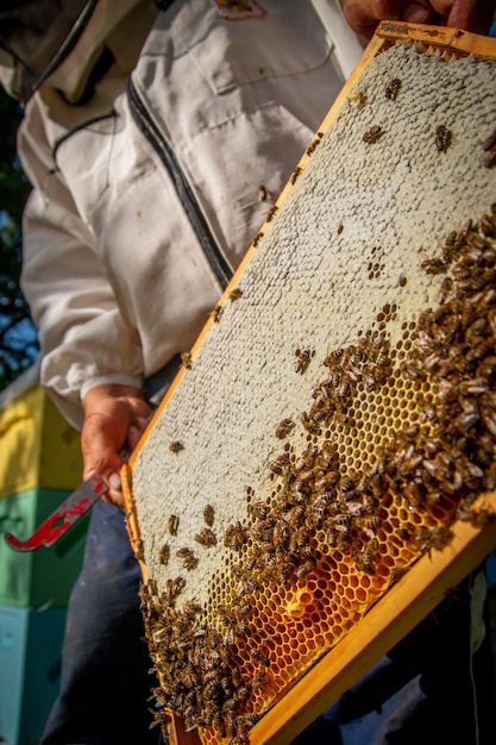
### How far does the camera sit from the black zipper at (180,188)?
Approx. 1029mm.

